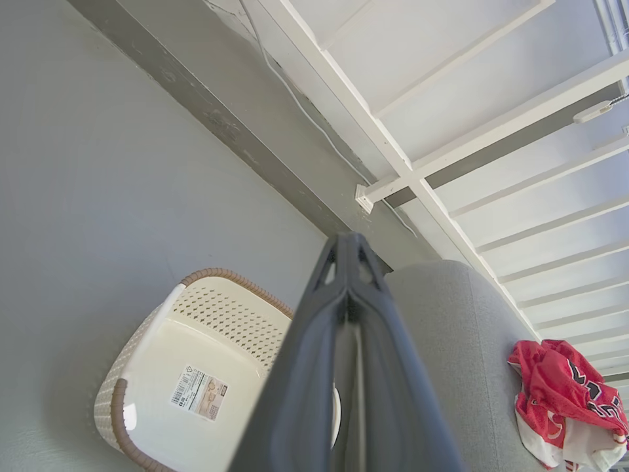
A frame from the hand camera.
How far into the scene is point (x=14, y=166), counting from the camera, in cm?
about 41.7 centimeters
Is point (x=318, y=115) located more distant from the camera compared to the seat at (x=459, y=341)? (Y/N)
Y
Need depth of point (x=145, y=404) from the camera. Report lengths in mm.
about 430 millimeters
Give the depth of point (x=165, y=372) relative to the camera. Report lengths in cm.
about 46.0 centimeters
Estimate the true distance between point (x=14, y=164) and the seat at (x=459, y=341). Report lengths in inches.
about 28.5 inches
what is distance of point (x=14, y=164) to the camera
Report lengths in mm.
about 418 millimeters
